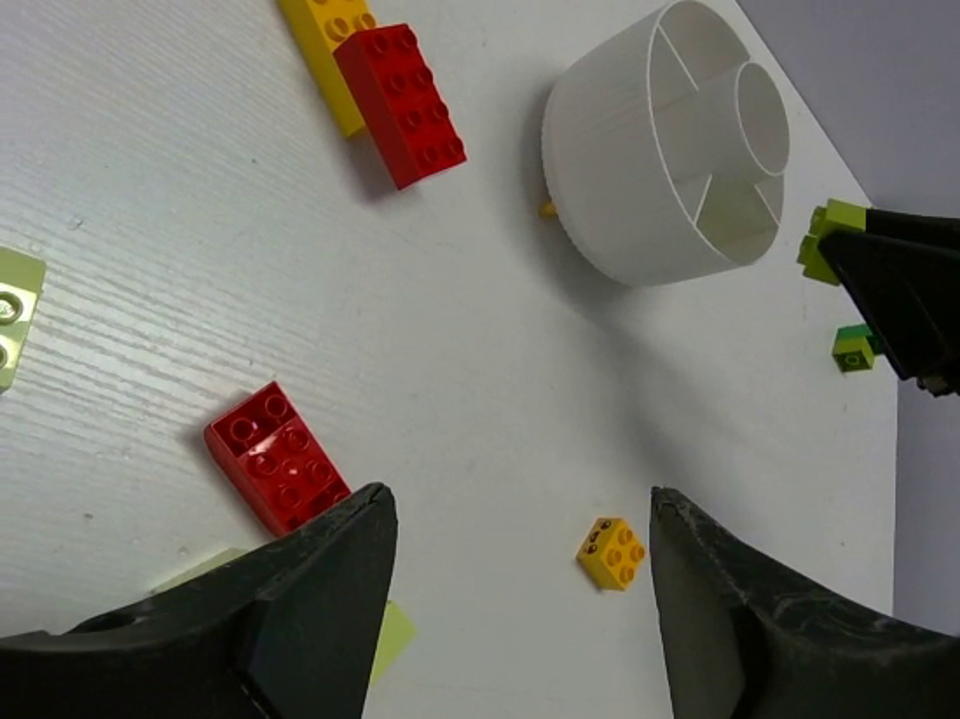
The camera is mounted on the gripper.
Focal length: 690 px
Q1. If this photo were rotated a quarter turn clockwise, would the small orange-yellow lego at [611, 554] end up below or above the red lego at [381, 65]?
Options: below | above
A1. below

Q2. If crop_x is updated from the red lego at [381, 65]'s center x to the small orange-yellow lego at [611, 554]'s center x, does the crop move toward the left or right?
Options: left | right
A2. right

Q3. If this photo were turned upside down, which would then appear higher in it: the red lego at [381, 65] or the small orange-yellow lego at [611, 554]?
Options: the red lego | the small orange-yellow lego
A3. the small orange-yellow lego

